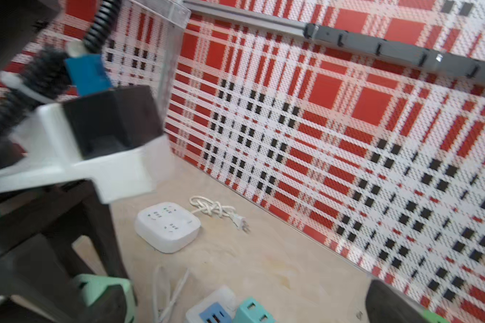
1. So the gripper opens to 47 mm. Is the white square socket block located at [167, 226] narrow enough for it?
no
2. The camera is staying still. Which way should the white square socket block located at [167, 226] move so it's centred from side to side in the photo?
right
